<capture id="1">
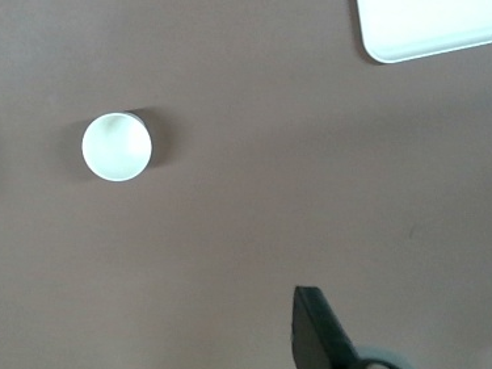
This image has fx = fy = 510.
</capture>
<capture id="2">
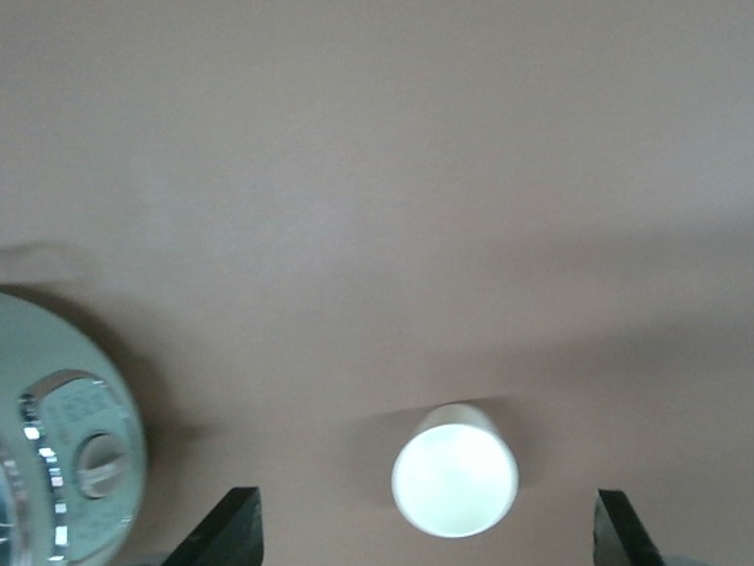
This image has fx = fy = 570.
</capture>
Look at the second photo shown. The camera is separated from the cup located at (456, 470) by 36.0 cm.
